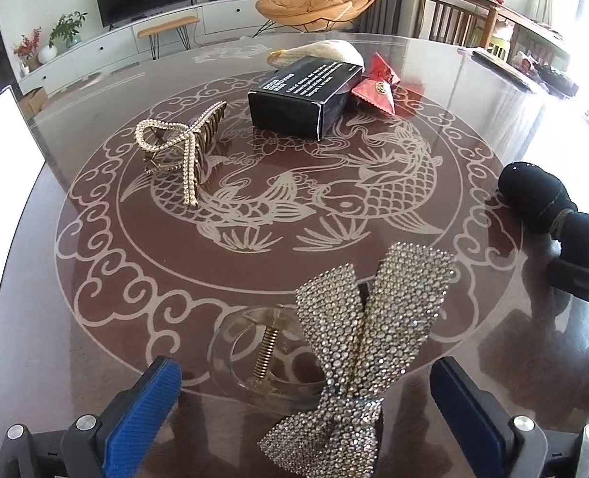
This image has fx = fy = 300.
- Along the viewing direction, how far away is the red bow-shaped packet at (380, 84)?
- 235 millimetres
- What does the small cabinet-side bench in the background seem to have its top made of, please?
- The bench's top seems to be made of wood.
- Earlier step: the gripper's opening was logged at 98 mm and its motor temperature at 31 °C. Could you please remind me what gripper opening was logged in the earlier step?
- The gripper's opening was logged at 98 mm.
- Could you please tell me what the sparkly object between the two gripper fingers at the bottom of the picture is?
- A bow hair clip
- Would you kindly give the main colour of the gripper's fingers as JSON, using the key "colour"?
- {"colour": "blue"}
